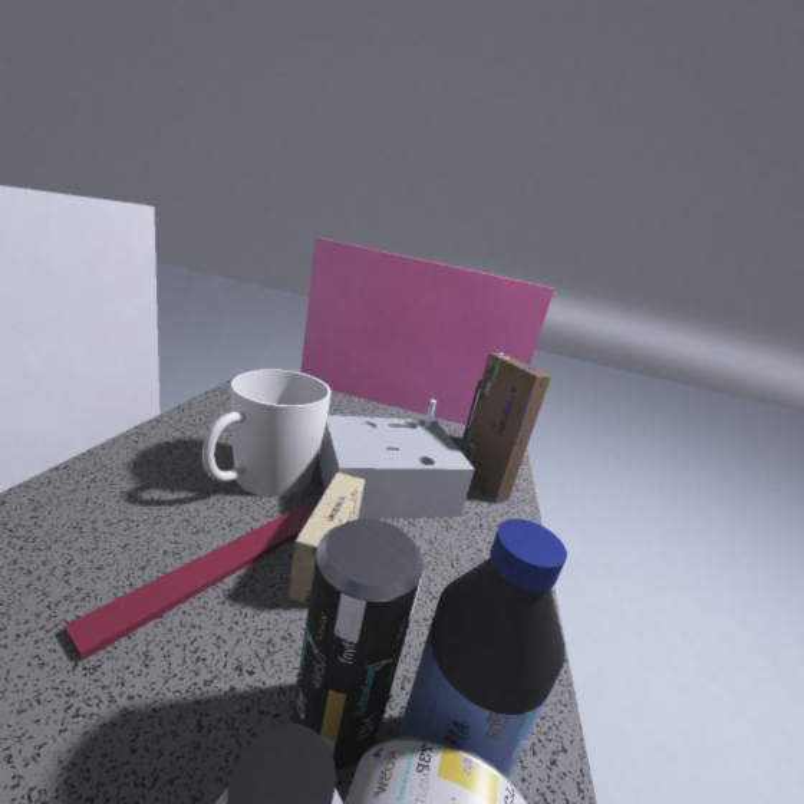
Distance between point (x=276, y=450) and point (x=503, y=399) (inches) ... 10.2 in
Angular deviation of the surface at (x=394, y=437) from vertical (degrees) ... 90°
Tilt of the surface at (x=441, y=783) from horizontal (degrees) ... 10°
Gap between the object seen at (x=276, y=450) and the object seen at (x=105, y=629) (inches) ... 1.1 in
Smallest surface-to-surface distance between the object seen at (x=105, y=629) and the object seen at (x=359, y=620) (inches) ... 4.4 in
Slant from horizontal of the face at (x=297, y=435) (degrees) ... 87°
